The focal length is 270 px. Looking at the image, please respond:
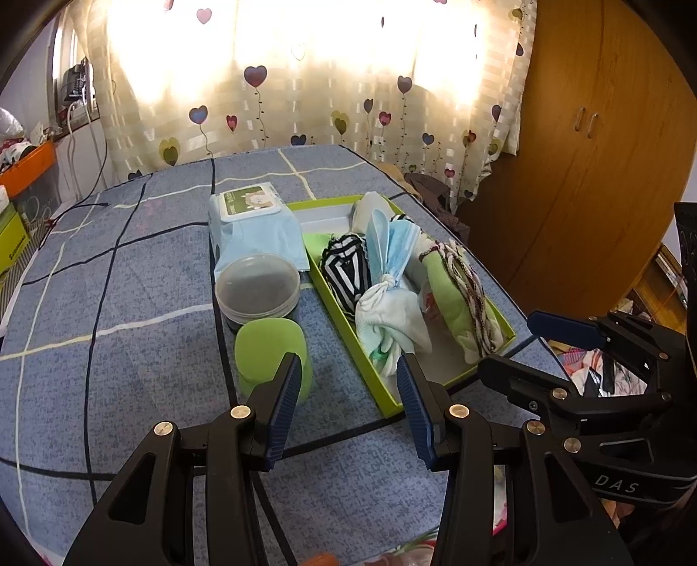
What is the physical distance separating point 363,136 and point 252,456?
82.7 cm

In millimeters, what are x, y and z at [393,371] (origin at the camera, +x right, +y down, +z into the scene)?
(36, 61, 199)

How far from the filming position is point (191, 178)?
1.485 ft

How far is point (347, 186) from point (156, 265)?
13.52 inches

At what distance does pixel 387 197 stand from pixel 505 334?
0.999 ft

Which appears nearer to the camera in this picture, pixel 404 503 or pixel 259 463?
pixel 259 463

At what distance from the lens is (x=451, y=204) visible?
1.013 meters

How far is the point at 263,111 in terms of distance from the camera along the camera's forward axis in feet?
1.882

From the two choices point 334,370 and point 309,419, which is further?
point 334,370

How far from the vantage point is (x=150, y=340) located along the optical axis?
21.0 centimetres

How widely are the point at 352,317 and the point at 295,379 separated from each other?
14.1cm

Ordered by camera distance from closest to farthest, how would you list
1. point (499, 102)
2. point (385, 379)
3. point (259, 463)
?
1. point (259, 463)
2. point (385, 379)
3. point (499, 102)

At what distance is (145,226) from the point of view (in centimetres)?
33.0

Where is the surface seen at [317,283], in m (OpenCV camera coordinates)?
(-0.029, -0.009, 0.265)

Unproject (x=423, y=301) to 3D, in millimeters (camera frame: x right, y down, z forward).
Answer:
(72, 8, 246)

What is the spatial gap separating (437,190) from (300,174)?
0.648 meters

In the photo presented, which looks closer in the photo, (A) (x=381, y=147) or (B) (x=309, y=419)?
(B) (x=309, y=419)

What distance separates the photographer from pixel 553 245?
738 millimetres

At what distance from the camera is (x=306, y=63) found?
0.487m

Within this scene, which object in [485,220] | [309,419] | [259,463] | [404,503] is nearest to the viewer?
[259,463]

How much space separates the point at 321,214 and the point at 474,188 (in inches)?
32.61

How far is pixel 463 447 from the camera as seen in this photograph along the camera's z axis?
61mm

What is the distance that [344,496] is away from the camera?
14.9cm
